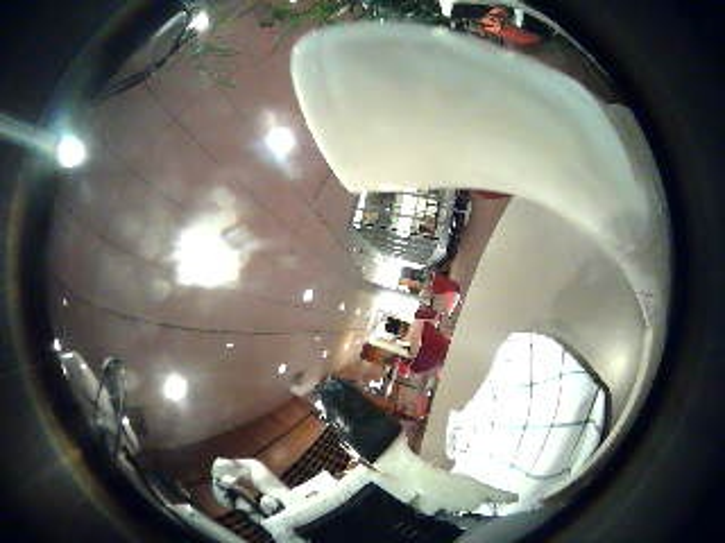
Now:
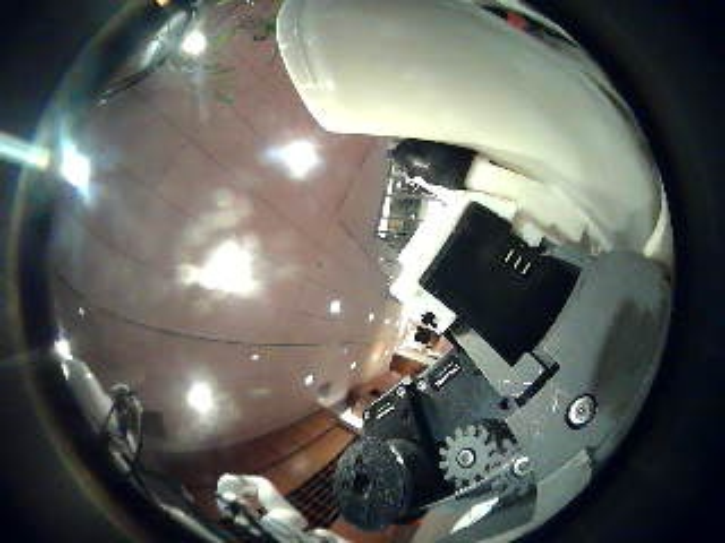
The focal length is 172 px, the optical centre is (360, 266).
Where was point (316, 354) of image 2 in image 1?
[290, 342]
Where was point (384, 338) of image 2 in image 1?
[355, 327]
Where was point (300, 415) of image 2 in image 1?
[275, 404]
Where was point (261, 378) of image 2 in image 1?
[238, 368]
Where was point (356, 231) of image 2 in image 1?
[332, 221]
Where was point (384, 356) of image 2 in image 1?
[354, 345]
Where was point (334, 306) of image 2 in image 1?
[308, 295]
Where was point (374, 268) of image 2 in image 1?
[348, 258]
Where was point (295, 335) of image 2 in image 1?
[270, 324]
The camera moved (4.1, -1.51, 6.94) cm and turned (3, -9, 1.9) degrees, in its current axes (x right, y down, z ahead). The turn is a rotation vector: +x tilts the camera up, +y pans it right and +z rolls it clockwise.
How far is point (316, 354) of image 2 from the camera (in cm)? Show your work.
Same point in image 1: (290, 342)
Lens distortion: too large to triangulate
Depth by eye ~ 337.2 cm
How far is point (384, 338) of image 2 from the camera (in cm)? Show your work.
Same point in image 1: (355, 327)
Lens distortion: small
Corrected for the turn = (355, 327) rotated by (-3, 9, -1.9) degrees = (385, 338)
Disparity in x = 385 - 384 = 1 px, too small to triangulate
Depth by eye ~ 619.0 cm
